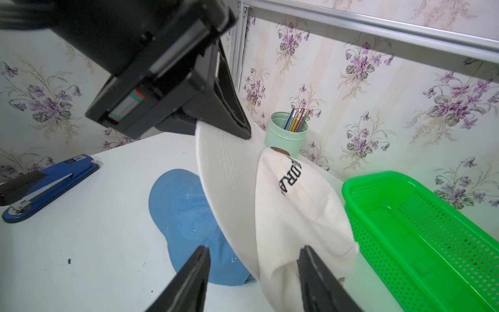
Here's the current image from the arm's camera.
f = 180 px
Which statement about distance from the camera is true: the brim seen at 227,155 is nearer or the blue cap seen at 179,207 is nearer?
the brim is nearer

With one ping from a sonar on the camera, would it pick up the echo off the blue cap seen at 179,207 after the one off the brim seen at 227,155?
yes

